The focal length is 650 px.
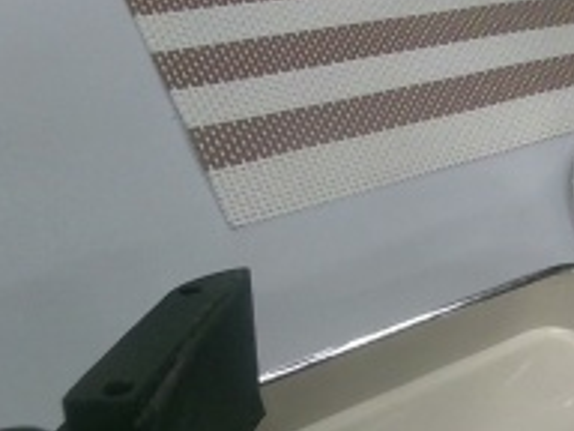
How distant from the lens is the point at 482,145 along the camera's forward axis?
0.173 meters

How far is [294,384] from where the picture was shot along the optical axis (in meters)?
0.112

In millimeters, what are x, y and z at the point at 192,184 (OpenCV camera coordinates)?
(-20, -7, 151)

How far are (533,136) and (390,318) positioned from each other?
74mm

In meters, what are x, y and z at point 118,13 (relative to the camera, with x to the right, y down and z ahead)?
(-0.039, -0.048, 0.169)

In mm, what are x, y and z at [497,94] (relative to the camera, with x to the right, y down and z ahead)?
(61, -35, 183)

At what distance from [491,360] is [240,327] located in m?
0.074

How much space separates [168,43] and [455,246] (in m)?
0.085

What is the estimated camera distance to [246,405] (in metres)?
0.091

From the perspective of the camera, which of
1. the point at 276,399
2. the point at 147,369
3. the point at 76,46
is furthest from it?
the point at 76,46

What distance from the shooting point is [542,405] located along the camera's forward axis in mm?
137

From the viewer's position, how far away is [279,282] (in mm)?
144

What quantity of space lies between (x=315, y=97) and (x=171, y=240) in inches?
2.10

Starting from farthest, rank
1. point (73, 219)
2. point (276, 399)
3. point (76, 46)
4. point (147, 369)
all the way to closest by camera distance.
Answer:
point (76, 46)
point (73, 219)
point (276, 399)
point (147, 369)

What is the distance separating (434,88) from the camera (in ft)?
0.586

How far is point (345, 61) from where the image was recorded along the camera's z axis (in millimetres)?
176

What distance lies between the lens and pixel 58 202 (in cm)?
14.4

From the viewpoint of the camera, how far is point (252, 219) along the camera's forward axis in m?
0.149

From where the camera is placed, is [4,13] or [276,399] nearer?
[276,399]

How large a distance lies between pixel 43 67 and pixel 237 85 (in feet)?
0.137

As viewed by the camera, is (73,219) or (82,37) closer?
(73,219)

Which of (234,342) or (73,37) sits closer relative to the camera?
(234,342)

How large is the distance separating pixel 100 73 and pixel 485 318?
103 mm
